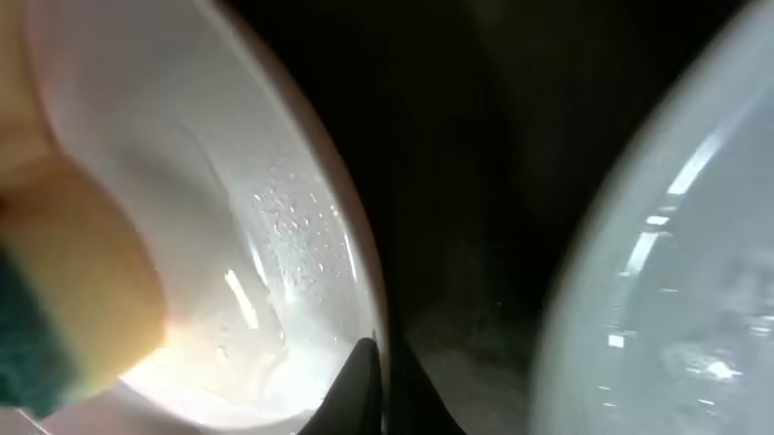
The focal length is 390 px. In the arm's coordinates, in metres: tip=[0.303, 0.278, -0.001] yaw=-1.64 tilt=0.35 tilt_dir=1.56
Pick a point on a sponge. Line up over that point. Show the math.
Sponge: at (61, 326)
Spot straight below the gripper: (398, 327)
Offset right in the image ~ -0.091 m
Offset up in the image ~ -0.004 m
Image right, in the arm's axes = (cos(yaw), sin(yaw)) = (cos(-1.64), sin(-1.64)) = (-0.069, -0.998)
Image up, in the arm's axes = (-sin(yaw), cos(yaw)) = (0.998, -0.069)
Move = offset right * image right + offset up * image up = -0.091 * (-0.069, -0.998) + (-0.004) * (0.998, -0.069) = (0.002, 0.091) m
Target = tip + move = (0.303, 0.278) + (0.002, 0.091) = (0.305, 0.369) m
Distance to move = sqrt(0.002**2 + 0.091**2) = 0.091 m
Lined up to begin with (within 0.02 m)? 0.091 >= 0.02, so no
